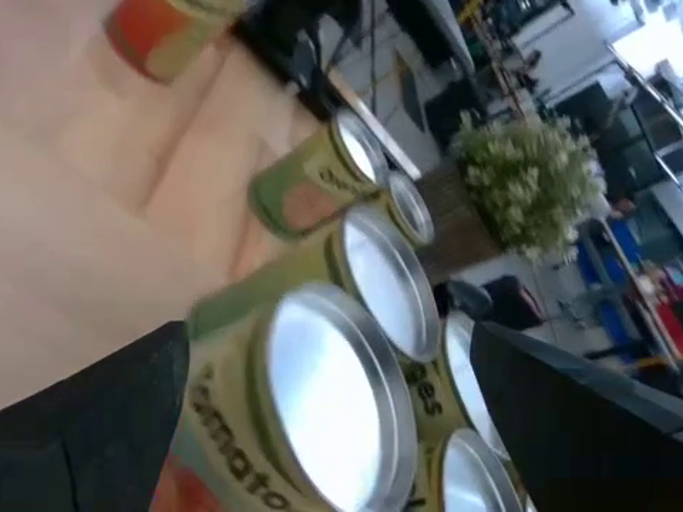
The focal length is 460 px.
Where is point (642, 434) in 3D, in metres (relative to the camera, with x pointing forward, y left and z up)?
(0.066, -0.040, -0.024)

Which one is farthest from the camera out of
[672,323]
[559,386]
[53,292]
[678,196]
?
[678,196]

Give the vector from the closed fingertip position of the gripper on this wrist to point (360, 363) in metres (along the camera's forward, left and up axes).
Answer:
(0.044, -0.007, -0.015)

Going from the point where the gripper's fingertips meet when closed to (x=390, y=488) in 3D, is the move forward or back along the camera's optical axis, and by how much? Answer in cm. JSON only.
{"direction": "forward", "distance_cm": 2.7}

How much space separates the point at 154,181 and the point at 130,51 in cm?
10.8

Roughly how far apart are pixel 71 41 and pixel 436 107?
383.1cm

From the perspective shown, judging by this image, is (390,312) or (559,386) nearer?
(559,386)

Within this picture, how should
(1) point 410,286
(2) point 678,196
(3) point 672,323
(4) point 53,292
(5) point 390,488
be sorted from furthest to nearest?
(2) point 678,196 > (3) point 672,323 > (1) point 410,286 > (4) point 53,292 > (5) point 390,488

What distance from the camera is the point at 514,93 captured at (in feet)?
12.327

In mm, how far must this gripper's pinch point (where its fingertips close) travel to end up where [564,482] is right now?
51

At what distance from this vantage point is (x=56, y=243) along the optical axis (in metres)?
0.184

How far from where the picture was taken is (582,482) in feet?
0.251

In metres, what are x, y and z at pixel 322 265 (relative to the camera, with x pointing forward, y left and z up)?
(0.176, 0.008, -0.004)

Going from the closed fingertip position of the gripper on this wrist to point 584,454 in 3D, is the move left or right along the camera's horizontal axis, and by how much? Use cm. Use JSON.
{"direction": "right", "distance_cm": 3.9}

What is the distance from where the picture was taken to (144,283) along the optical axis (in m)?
0.212

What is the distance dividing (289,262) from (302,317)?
5.4 centimetres

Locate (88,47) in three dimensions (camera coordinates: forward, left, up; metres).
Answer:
(0.308, 0.178, 0.147)

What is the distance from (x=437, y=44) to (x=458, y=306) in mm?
511

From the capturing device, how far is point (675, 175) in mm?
4421

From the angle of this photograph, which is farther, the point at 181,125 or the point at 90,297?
the point at 181,125

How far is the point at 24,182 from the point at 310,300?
14.0cm

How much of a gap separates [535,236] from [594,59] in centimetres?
445.3

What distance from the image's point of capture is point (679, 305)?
2518 mm

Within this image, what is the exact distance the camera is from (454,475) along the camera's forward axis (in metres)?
0.167

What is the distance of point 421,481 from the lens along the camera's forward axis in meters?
0.157

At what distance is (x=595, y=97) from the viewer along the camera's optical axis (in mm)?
3681

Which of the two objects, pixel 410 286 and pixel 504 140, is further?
pixel 504 140
